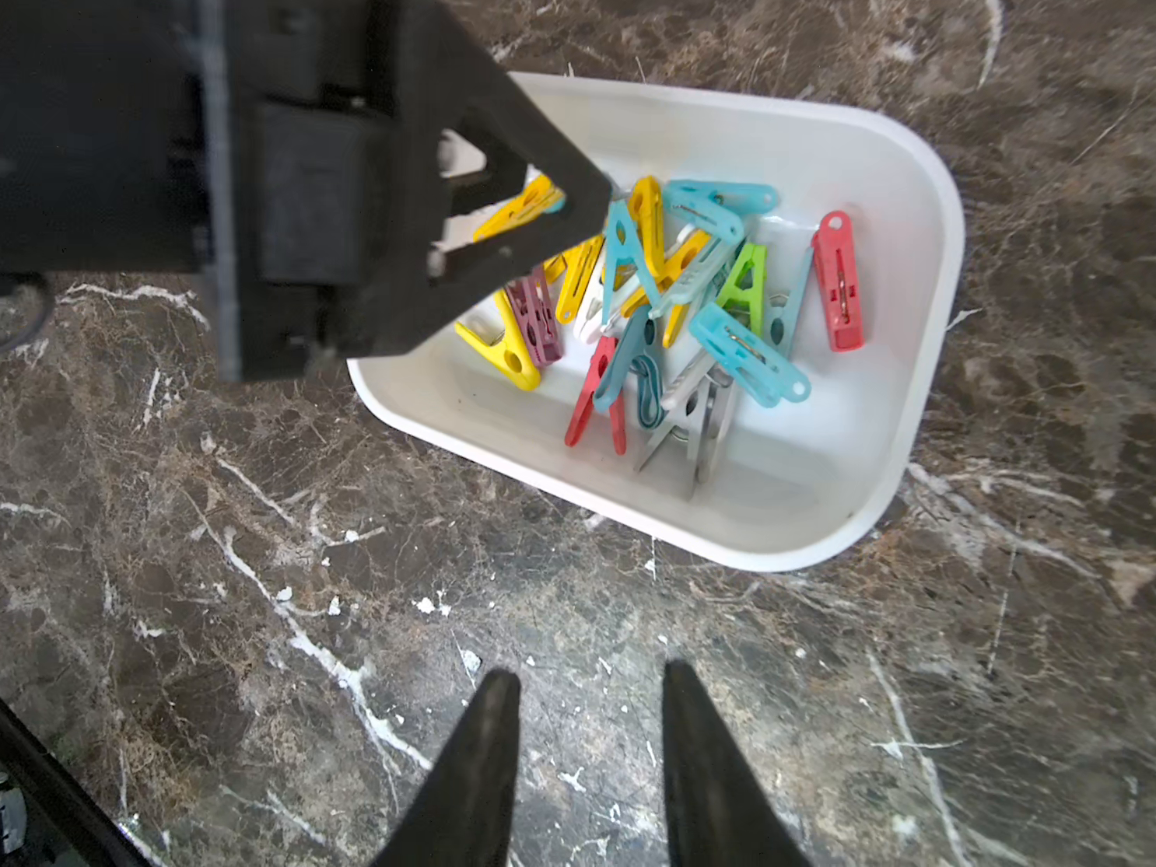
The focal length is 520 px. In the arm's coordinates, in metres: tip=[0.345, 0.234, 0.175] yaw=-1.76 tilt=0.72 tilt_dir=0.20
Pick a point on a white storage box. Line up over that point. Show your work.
White storage box: pixel (804, 483)
Going straight down, the gripper lands at: (699, 581)
Gap right in the image ≈ 0.049 m
Gap up in the image ≈ 0.042 m
Image right, in the arm's axes = (cos(yaw), sin(yaw)) = (cos(-1.76), sin(-1.76)) = (-0.188, -0.982)
Image up, in the arm's axes = (-sin(yaw), cos(yaw)) = (0.982, -0.188)
Move = gap right × image right + gap up × image up = 0.049 × (-0.188, -0.982) + 0.042 × (0.982, -0.188) = (0.032, -0.056) m
New position = tip + move = (0.345, 0.234) + (0.032, -0.056) = (0.377, 0.178) m
Length of the move = √(0.032² + (-0.056)²) = 0.064 m
Lined up before the move (within 0.02 m)? 0.064 ≥ 0.02, so no
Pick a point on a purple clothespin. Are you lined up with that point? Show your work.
Purple clothespin: pixel (530, 301)
Going straight down, the gripper lands at: (699, 581)
Gap right in the image ≈ -0.080 m
Gap up in the image ≈ 0.129 m
Image right, in the arm's axes = (cos(yaw), sin(yaw)) = (cos(-1.76), sin(-1.76)) = (-0.188, -0.982)
Image up, in the arm's axes = (-sin(yaw), cos(yaw)) = (0.982, -0.188)
Move = gap right × image right + gap up × image up = -0.080 × (-0.188, -0.982) + 0.129 × (0.982, -0.188) = (0.142, 0.054) m
New position = tip + move = (0.345, 0.234) + (0.142, 0.054) = (0.487, 0.288) m
Length of the move = √(0.142² + 0.054²) = 0.152 m
Lined up (within 0.02 m)? 0.152 ≥ 0.02, so no
